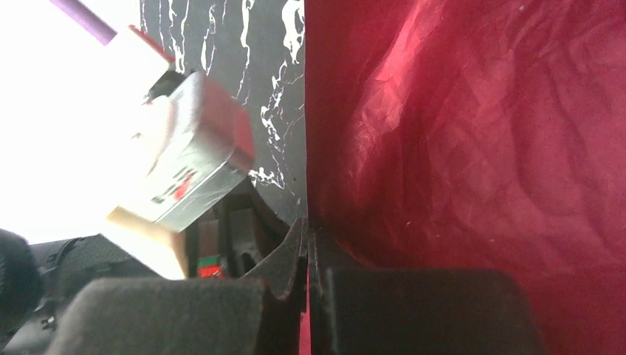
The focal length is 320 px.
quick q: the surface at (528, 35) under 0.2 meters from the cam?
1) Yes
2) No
1
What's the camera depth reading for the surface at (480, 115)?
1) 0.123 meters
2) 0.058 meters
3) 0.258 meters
1
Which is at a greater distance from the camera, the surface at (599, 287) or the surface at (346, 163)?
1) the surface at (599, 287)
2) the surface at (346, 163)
2
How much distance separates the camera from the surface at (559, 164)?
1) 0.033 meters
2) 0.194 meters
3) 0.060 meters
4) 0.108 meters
4
